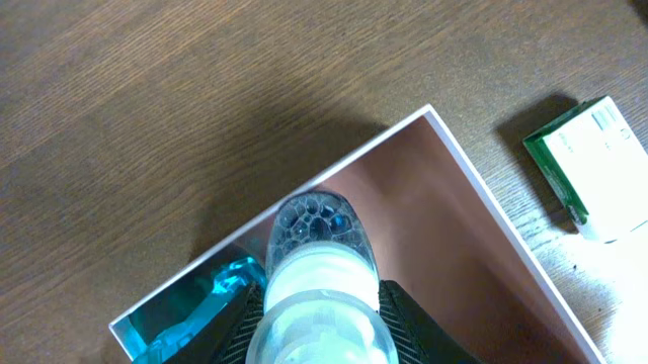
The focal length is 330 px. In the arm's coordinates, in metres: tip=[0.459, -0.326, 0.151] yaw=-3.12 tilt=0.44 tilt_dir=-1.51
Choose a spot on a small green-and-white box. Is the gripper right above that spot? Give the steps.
Small green-and-white box: at (588, 153)
Spot straight below the gripper: (321, 298)
Offset right in the picture: about 0.174 m
Offset up in the picture: about 0.053 m
Picture right, in the arm's axes = (cos(yaw), sin(yaw)) = (cos(-3.12), sin(-3.12)) = (-1.000, -0.022)
Picture up, in the arm's axes = (-sin(yaw), cos(yaw)) = (0.022, -1.000)
Move = offset right * picture right + offset up * picture up = 0.174 * (-1.000, -0.022) + 0.053 * (0.022, -1.000) = (-0.173, -0.057) m
Goal = tip + move = (0.459, -0.326) + (-0.173, -0.057) = (0.286, -0.383) m
Distance to move = sqrt((-0.173)^2 + (-0.057)^2) = 0.182 m
Lined up (within 0.02 m)? 0.182 >= 0.02, so no
